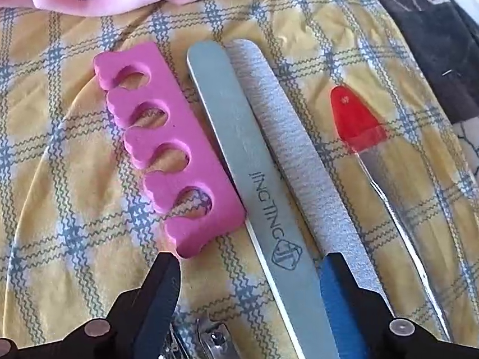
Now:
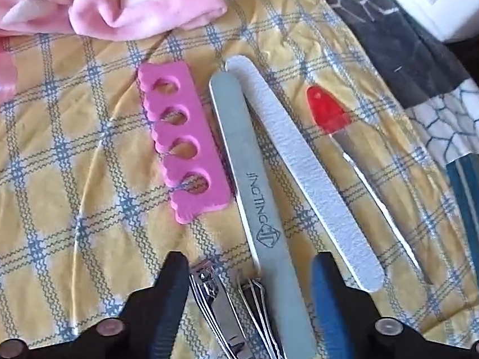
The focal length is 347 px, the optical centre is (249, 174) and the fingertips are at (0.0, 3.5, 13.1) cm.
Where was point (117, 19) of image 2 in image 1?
out of view
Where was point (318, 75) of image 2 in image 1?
[348, 72]
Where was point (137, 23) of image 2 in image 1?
out of view
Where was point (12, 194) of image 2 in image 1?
out of view
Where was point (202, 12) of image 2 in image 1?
out of view
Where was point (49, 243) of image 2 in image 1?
out of view
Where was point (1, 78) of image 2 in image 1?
out of view
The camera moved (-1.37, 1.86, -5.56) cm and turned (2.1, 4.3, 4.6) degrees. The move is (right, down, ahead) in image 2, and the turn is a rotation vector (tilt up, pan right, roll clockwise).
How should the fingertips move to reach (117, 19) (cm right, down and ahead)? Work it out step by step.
In image 1: out of view, so can't triangulate
Estimated depth ≈ 18.7 cm
Right of the camera ≈ -8.1 cm
Down from the camera ≈ -9.5 cm
From the fingertips = (right, down, depth) − fingertips = (-8.1, -9.5, 18.7) − (0.0, 3.5, 13.1) = (-8.1, -13.0, 5.6) cm
If I closed now, would that point be between the fingertips? no
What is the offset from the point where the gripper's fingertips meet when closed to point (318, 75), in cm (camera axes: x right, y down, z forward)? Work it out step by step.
In image 1: (348, 72)
Lens distortion: small
With the camera's turn undone = (348, 72) rotated by (-2.1, -4.3, -4.6) degrees = (312, 81)
Parallax in x = 312 − 318 = -6 px, too small to triangulate
Estimated depth ≈ 24.0 cm
Right of the camera ≈ 5.0 cm
Down from the camera ≈ -7.2 cm
From the fingertips = (right, down, depth) − fingertips = (5.0, -7.2, 24.0) − (0.0, 3.5, 13.1) = (5.0, -10.7, 10.9) cm
If I closed now, would that point be between the fingertips? no
